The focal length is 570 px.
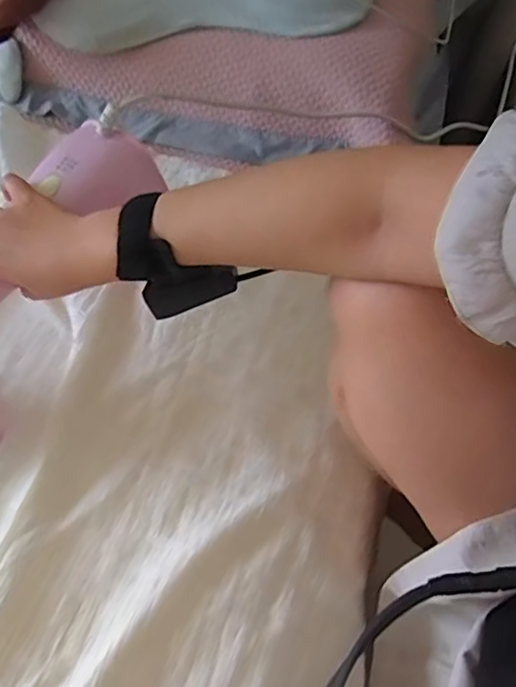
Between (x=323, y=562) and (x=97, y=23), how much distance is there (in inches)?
23.96

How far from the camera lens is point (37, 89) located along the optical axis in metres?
0.695

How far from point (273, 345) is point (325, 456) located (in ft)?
0.401

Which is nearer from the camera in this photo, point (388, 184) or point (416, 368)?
point (388, 184)

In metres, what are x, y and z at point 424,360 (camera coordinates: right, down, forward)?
(0.098, 0.009, 0.338)

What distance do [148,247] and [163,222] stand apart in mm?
20

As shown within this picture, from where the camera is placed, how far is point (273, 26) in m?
0.618

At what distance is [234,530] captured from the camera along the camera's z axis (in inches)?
17.38

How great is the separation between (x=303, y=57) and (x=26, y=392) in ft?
1.472

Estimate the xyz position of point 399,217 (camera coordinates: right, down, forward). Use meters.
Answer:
(0.074, -0.067, 0.296)

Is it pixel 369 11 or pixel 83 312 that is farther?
pixel 369 11

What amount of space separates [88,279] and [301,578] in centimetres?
27.5

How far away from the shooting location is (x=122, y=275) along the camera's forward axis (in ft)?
1.220

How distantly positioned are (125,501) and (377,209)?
30.8 cm

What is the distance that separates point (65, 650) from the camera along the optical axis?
1.354 ft

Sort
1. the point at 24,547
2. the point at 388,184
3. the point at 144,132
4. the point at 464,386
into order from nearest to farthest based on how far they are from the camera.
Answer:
the point at 388,184, the point at 464,386, the point at 24,547, the point at 144,132

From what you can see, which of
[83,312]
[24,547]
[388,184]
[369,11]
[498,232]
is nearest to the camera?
[498,232]

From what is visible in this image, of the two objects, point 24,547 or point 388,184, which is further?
point 24,547

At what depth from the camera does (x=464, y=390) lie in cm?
34.2

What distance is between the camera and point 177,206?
358 millimetres

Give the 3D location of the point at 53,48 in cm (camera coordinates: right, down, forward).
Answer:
(-24.1, -34.9, 65.8)

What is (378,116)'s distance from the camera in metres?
0.598

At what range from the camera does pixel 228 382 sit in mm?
518
